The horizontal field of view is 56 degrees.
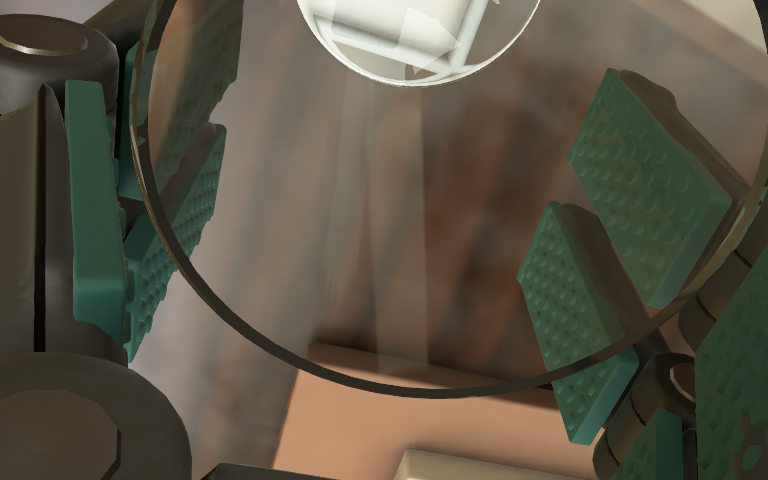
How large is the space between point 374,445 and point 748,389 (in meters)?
0.29

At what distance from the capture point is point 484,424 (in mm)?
344

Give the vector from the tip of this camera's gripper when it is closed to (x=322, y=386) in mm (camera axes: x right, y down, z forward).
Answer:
(-30, 77, 201)

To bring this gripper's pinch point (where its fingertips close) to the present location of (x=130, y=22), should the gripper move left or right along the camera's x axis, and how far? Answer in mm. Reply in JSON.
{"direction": "left", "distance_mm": 34}

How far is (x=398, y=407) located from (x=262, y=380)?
0.219 ft

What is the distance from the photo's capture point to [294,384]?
33.2cm

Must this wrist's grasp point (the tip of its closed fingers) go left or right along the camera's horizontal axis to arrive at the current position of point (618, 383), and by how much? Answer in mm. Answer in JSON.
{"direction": "right", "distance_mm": 34}

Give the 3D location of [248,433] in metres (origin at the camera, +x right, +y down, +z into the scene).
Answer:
(-0.069, 0.098, 0.369)

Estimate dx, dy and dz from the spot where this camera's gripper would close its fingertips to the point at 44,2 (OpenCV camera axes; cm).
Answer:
(-11.9, -7.1, 12.1)

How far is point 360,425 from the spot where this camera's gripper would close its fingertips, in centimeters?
23.7

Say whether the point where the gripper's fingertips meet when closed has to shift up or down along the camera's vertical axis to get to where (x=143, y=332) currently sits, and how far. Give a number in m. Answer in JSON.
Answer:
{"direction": "down", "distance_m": 0.025}

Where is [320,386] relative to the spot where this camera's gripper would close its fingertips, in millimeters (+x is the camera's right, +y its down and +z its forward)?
(-31, 77, 201)

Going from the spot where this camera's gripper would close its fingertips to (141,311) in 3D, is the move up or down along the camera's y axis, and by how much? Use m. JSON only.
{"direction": "down", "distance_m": 0.021}

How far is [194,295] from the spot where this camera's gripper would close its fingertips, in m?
0.21

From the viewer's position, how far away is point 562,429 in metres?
0.35

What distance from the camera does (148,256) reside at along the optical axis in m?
0.10

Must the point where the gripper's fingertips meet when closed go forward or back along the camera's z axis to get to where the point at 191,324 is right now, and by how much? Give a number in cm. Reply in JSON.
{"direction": "forward", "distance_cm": 20.0}

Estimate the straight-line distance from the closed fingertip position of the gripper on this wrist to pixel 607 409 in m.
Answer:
0.05

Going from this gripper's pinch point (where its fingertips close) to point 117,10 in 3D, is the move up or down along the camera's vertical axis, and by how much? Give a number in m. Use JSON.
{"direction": "up", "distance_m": 0.019}
